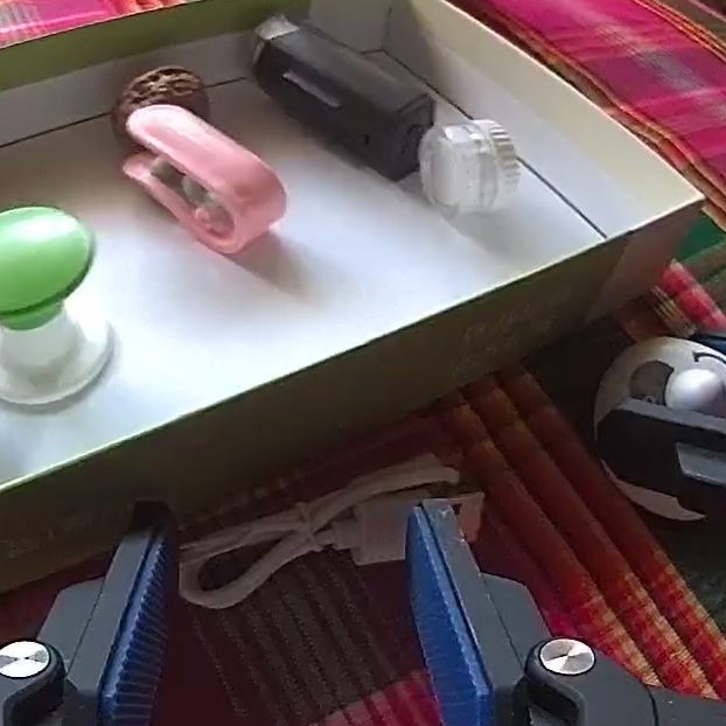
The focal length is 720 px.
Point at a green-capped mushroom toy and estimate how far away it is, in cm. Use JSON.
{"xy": [13, 267], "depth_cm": 13.8}
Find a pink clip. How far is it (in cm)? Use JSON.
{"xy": [195, 173], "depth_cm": 17.5}
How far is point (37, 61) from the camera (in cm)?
20.0
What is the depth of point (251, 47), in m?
0.234
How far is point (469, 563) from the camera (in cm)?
9.9
